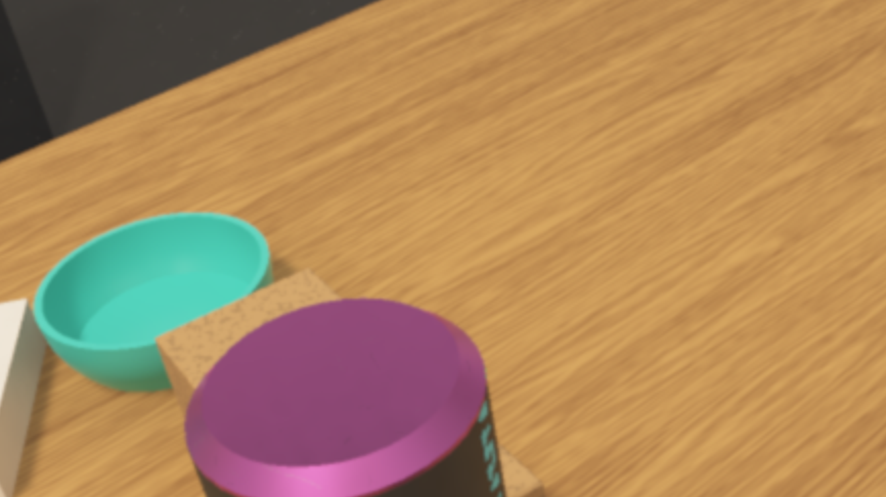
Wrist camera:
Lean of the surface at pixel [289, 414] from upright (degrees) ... 90 deg
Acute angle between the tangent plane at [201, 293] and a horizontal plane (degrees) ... 0 deg
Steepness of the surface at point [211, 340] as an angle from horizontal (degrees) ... 0 deg
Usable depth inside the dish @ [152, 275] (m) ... 0.022m
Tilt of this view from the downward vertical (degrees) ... 57 deg
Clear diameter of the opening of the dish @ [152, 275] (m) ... 0.079m
